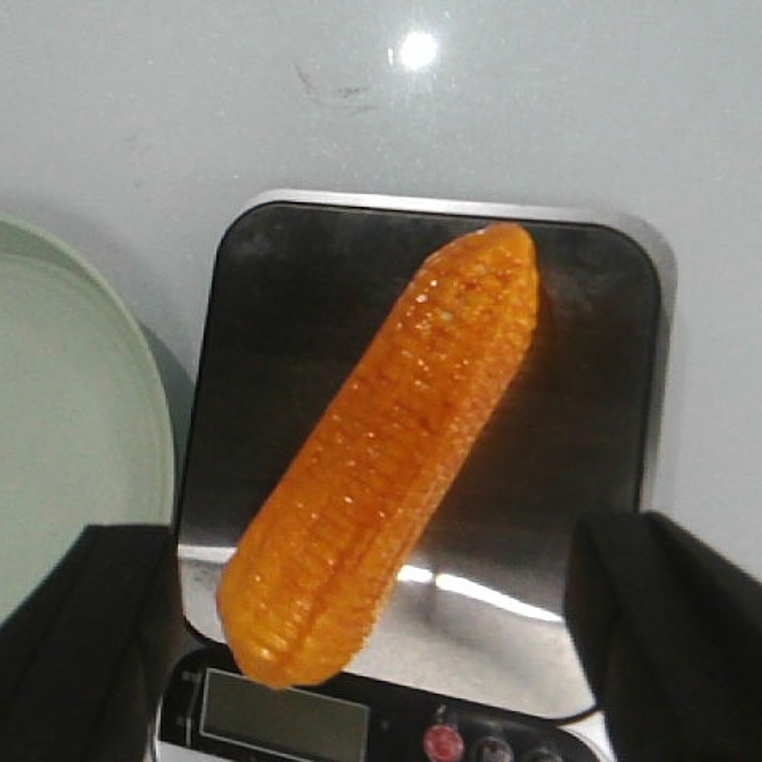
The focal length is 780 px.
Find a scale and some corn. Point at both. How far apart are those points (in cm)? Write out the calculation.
Scale: pixel (466, 675), depth ≈ 22.2 cm
Corn: pixel (307, 579), depth ≈ 19.3 cm
Gap in the image plane ≈ 5.5 cm
Depth gap = 22.2 - 19.3 = 2.9 cm
Straight-line distance = sqrt(gap in the image plane^2 + depth gap^2) = sqrt(5.5^2 + 2.9^2) = 6.2 cm
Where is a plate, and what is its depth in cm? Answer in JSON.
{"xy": [11, 428], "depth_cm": 30.0}
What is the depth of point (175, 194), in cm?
30.0
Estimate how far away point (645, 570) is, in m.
0.103
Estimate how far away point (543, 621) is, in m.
0.218
